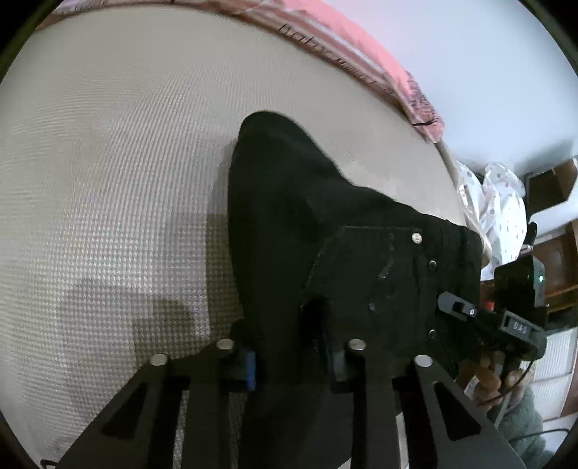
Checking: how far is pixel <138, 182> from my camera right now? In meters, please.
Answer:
0.108 metres
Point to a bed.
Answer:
<108, 152>
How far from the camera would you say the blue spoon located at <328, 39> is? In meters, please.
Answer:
no blue spoon in view
